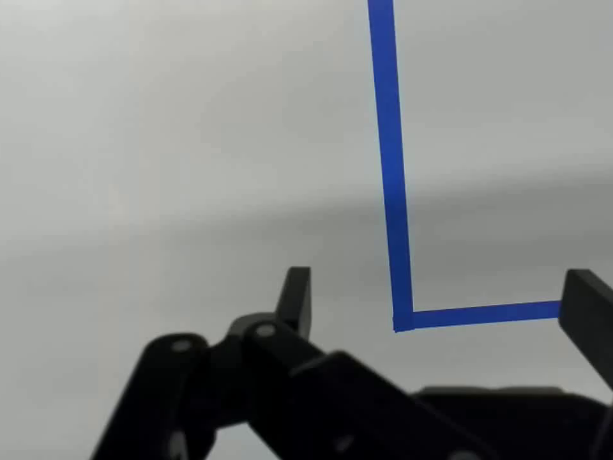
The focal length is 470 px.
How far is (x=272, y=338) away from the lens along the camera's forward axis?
112 mm

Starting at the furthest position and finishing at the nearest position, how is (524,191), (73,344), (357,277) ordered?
(73,344)
(357,277)
(524,191)

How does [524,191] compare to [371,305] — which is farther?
[371,305]

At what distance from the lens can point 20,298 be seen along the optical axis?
0.526 m

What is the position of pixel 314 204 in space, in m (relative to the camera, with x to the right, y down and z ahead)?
(0.008, -0.024, 0.447)

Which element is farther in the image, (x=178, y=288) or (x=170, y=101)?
(x=178, y=288)

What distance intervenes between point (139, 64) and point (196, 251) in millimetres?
179

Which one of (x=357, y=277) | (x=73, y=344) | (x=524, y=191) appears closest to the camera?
(x=524, y=191)

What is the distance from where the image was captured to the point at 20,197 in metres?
0.485

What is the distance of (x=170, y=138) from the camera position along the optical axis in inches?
17.52

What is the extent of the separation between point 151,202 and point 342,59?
0.744 feet

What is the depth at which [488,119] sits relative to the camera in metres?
0.402

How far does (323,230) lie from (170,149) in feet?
0.528

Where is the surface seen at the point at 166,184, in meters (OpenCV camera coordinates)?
(-0.132, -0.044, 0.460)

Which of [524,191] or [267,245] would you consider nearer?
[524,191]

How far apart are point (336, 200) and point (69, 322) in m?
0.321

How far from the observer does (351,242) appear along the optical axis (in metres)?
0.456

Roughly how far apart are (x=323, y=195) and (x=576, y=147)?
0.232 meters

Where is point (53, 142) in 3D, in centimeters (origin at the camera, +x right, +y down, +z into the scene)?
(-23.6, -8.2, 46.1)

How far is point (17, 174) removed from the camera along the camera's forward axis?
0.477m

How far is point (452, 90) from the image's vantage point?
0.398 m

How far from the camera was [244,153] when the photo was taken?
44.0 cm

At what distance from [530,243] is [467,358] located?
5.49 inches
